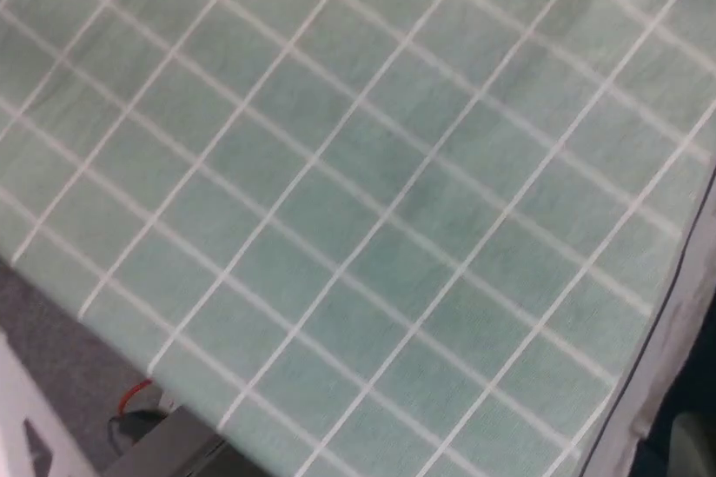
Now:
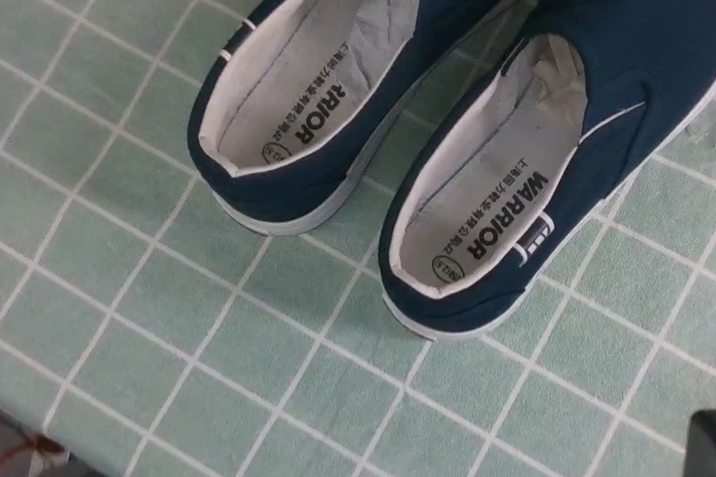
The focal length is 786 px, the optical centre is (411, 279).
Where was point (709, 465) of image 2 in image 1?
on the gripper
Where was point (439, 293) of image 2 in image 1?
out of view
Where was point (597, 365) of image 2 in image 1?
out of view
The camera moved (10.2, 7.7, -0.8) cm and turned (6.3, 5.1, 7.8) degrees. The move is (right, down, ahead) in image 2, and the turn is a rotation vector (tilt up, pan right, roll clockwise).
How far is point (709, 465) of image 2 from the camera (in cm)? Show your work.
Match in image 1: it moves with the camera, so can't triangulate
Depth by eye ≈ 10.3 cm
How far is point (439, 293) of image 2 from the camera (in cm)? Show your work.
Match in image 1: out of view, so can't triangulate
Depth by eye ≈ 31.8 cm
